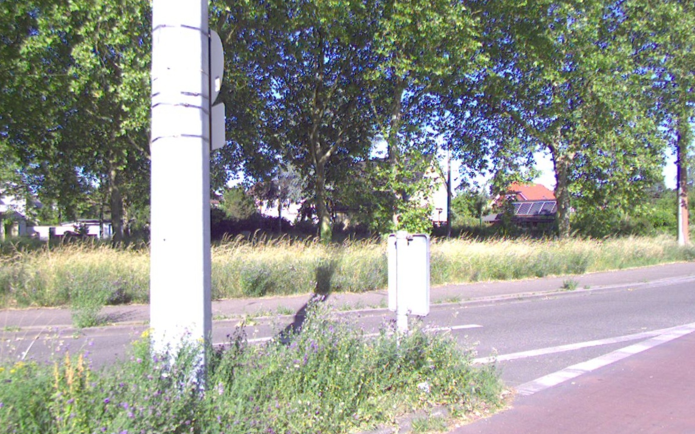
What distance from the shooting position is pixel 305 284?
14175 mm

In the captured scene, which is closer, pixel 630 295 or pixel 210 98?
pixel 210 98

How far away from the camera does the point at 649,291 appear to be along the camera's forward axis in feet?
53.5

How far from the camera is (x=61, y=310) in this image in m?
10.6

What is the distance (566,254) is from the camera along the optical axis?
65.7ft

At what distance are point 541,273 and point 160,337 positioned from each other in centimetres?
1345

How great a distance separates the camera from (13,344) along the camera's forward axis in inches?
320

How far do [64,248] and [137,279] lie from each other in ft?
5.43

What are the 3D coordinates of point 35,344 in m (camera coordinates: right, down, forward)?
(-4.50, 1.77, 8.20)

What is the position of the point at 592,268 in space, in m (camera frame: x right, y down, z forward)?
(7.99, 1.66, 21.20)

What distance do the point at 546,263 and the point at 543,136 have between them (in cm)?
1406

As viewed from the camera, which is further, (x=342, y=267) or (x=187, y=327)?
(x=342, y=267)

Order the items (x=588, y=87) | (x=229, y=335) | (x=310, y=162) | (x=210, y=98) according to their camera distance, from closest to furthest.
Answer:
(x=210, y=98), (x=229, y=335), (x=588, y=87), (x=310, y=162)

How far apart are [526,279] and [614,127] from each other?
9.95 meters

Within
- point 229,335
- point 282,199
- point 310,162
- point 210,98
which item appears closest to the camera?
point 210,98

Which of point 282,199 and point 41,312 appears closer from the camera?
point 41,312

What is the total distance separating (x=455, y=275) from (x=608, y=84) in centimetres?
1049

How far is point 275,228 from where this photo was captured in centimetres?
5921

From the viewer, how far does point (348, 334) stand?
940 centimetres

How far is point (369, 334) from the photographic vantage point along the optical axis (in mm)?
9373

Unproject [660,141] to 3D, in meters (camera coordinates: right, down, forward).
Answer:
(11.69, -2.72, 24.73)

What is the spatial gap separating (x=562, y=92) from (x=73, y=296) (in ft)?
87.5

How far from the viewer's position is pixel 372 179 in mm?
30125
